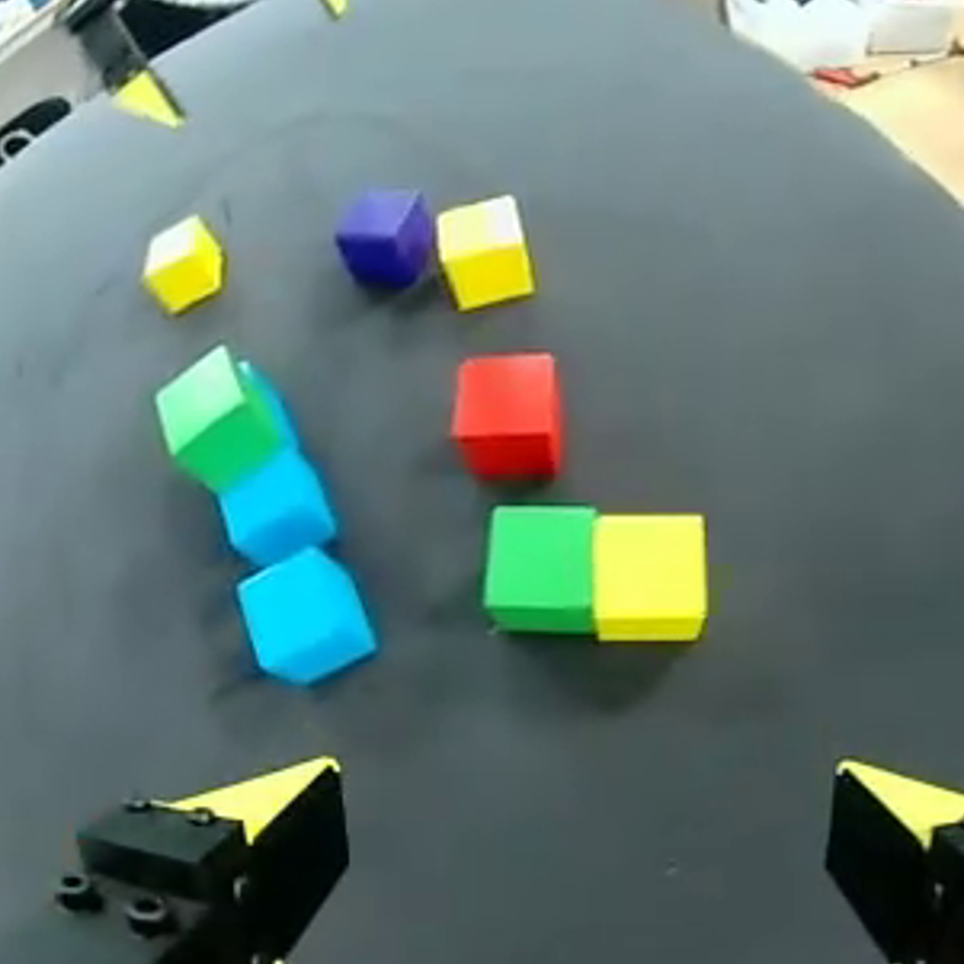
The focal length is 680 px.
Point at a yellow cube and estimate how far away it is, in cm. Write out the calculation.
Location: (651, 578)
Edge pixels: (594, 578), (706, 578)
Size in the image = 706 - 594 = 112 px
Real size ~ 3.1 cm
Distance from the camera = focal length * real size / size in the image = 680 * 3.1 / 112 = 18.8 cm
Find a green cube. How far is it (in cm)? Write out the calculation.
Location: (536, 584)
Edge pixels: (488, 566), (591, 572)
Size in the image = sqrt((591 - 488)**2 + (572 - 566)**2) = 103 px
Real size ~ 2.9 cm
Distance from the camera = focal length * real size / size in the image = 680 * 2.9 / 103 = 19.1 cm
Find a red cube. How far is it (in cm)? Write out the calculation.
Location: (507, 398)
Edge pixels: (507, 357), (507, 478)
Size in the image = 478 - 357 = 121 px
Real size ~ 4.1 cm
Distance from the camera = focal length * real size / size in the image = 680 * 4.1 / 121 = 23.0 cm
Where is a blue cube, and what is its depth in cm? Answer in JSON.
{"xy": [302, 606], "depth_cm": 19.0}
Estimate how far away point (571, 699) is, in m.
0.203
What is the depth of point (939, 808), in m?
0.081
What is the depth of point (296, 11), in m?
0.444
